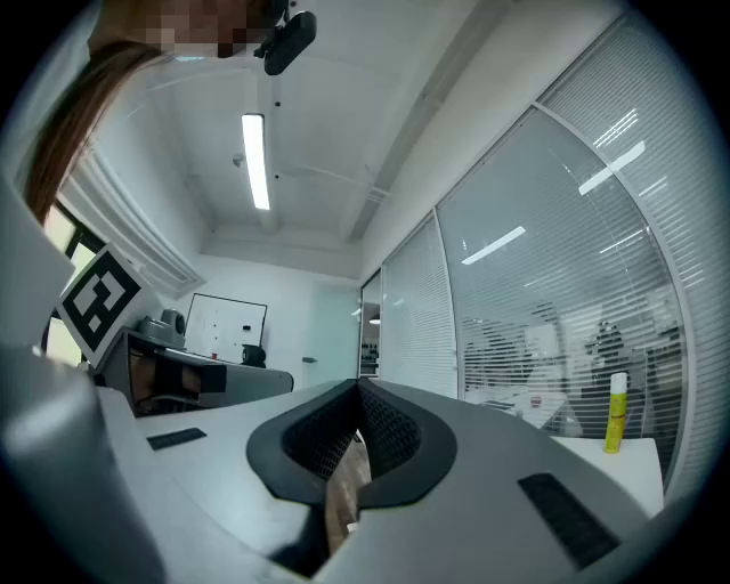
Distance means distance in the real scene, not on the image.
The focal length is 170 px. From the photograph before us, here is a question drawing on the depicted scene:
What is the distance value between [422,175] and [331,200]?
153.7 centimetres

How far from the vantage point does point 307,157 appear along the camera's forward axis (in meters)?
1.91

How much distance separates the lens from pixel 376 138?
1.66m

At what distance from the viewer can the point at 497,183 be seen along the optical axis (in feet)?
2.58

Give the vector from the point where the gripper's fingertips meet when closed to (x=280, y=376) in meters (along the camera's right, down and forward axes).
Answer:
(-0.063, 0.018, 0.021)

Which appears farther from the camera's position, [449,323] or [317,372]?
[317,372]

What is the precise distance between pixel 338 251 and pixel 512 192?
111.14 inches

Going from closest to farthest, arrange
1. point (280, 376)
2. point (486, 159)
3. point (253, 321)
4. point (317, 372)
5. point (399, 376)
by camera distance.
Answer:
point (280, 376) → point (486, 159) → point (399, 376) → point (253, 321) → point (317, 372)

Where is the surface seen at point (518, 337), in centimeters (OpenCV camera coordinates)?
(70.9, 20.9, 62.6)

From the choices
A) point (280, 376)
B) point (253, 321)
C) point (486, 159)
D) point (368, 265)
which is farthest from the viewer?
point (368, 265)

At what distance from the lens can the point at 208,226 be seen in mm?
2449

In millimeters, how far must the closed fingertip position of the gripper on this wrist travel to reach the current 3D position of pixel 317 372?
2657

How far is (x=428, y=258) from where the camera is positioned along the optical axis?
4.626ft

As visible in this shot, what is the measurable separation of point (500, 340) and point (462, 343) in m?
0.25

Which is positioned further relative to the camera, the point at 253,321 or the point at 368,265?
the point at 368,265

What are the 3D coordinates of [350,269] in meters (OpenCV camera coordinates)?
(-0.247, -0.404, 3.142)

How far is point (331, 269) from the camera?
3.02m

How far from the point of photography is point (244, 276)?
2.51m

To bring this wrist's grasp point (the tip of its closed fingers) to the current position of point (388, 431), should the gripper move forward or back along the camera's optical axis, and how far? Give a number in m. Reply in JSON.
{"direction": "back", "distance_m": 0.030}

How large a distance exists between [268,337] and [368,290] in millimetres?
1755

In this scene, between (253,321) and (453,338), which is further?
(253,321)

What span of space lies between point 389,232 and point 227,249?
9.104ft

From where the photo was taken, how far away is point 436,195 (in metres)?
1.35

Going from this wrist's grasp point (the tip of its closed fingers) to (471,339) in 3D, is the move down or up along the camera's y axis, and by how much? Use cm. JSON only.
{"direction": "down", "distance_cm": 22.1}

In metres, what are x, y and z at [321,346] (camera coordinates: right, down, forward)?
(-0.659, 0.834, 2.537)

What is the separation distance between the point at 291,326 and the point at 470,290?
7.884 ft

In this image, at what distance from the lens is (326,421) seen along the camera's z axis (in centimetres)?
7.7
